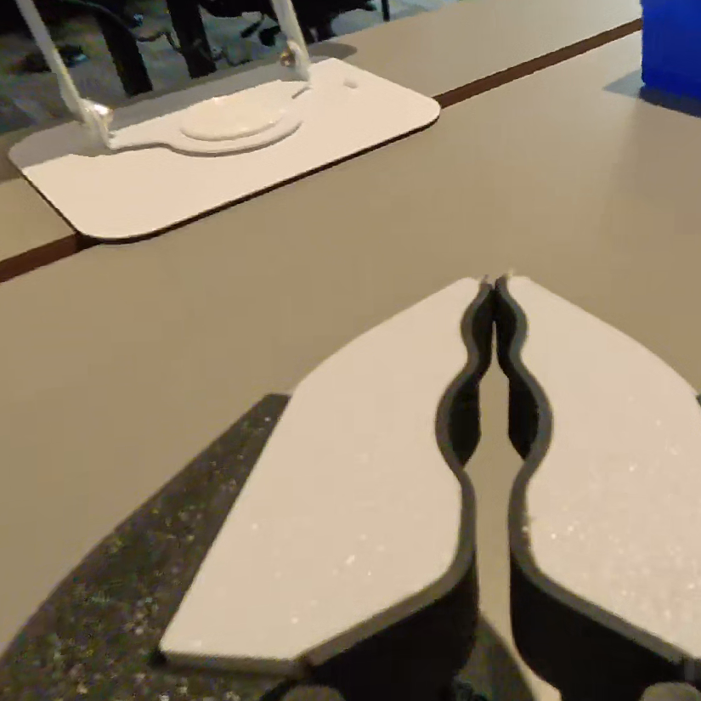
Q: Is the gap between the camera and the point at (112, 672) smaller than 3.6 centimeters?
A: No
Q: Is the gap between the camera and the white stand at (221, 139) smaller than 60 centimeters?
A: Yes
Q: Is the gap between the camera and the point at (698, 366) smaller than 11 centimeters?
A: No
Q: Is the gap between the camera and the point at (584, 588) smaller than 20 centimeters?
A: Yes
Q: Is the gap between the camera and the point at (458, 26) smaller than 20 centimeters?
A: No
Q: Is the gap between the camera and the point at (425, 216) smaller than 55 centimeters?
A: Yes
